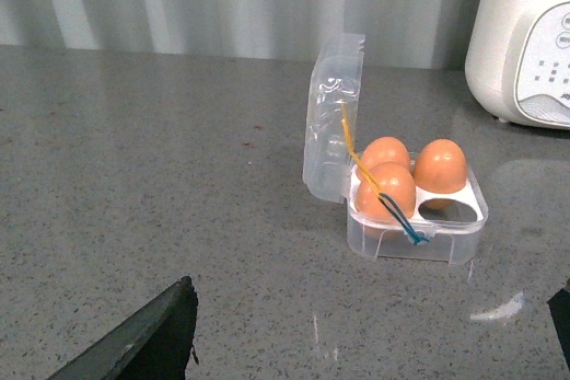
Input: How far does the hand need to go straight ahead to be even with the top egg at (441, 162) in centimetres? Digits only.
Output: 23
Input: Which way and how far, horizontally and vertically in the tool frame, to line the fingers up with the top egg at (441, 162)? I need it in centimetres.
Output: right 7; down 7
